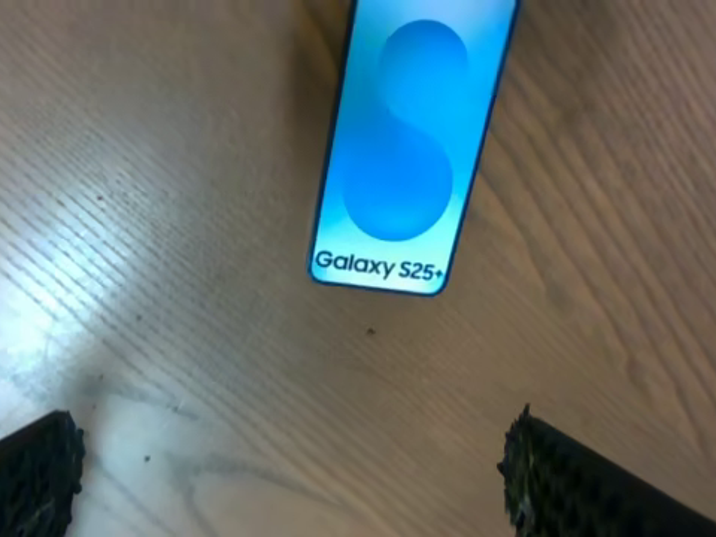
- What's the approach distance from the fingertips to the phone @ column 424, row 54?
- Approximately 16.8 centimeters
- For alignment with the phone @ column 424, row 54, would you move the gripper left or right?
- Right
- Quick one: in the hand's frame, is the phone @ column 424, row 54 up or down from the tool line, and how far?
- Up 6.3 centimeters
